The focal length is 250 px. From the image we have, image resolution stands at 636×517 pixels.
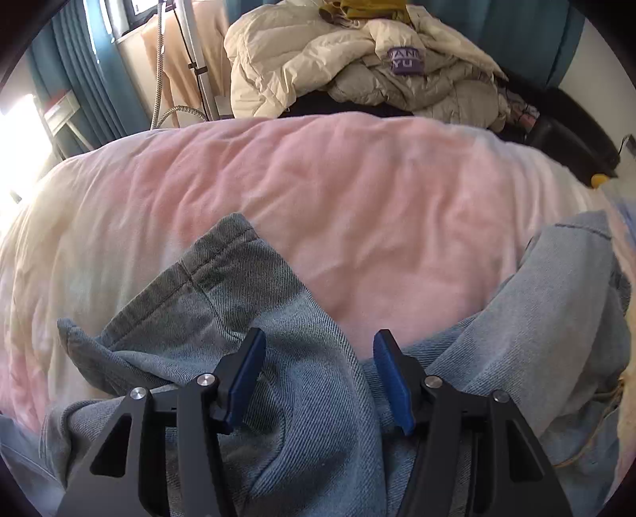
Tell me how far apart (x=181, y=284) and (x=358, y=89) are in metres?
0.608

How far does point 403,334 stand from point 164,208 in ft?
0.630

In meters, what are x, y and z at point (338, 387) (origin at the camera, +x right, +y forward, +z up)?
(0.010, 0.102, -0.053)

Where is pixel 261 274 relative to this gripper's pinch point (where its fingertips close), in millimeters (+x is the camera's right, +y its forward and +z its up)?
(-32, 7, 33)

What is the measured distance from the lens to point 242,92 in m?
0.506

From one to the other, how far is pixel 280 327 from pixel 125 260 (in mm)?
135

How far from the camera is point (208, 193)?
0.532ft

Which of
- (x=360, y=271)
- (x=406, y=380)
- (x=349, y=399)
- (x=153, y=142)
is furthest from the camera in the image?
(x=153, y=142)

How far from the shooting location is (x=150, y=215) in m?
0.155

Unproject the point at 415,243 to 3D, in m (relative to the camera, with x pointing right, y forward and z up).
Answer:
(0.067, 0.157, 0.019)

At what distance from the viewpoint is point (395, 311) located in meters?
0.143

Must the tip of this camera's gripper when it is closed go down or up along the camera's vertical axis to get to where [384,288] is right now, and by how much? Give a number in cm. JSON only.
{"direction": "up", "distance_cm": 2.4}

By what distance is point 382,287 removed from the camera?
149mm

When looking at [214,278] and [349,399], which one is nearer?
[349,399]

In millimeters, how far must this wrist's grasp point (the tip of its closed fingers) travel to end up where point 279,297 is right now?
29

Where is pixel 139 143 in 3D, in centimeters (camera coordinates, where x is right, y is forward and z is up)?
(-19.0, 18.1, 13.6)

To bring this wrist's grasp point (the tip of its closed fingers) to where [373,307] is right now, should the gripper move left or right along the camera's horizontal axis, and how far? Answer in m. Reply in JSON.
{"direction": "right", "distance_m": 0.035}

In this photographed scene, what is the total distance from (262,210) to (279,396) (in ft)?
0.379

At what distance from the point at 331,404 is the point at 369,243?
4.01 inches

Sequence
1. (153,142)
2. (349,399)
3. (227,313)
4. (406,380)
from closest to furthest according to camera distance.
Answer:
(406,380) → (349,399) → (227,313) → (153,142)

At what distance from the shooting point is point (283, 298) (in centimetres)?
13.5

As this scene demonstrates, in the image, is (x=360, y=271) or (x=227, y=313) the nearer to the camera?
(x=227, y=313)

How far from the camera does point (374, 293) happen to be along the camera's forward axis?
0.148m

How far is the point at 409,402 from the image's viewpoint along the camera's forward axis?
68 millimetres

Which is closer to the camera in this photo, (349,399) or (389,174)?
(349,399)

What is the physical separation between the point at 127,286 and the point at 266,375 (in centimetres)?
12.5

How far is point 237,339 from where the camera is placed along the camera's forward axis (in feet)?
0.405
